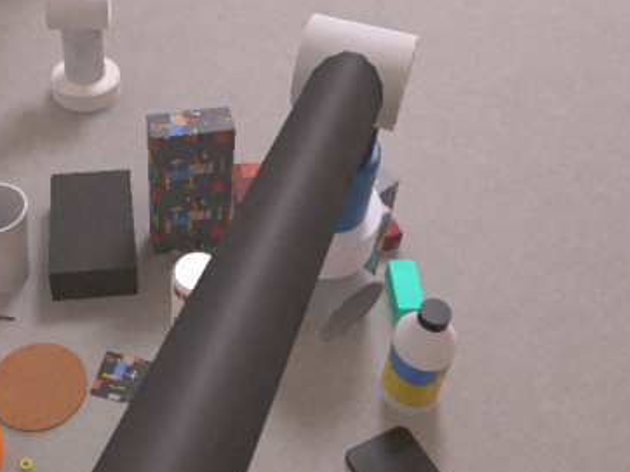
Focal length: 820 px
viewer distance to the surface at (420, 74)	128cm.
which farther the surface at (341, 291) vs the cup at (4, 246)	The cup at (4, 246).
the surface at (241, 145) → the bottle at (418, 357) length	44cm.
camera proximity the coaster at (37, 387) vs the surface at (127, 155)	The coaster at (37, 387).
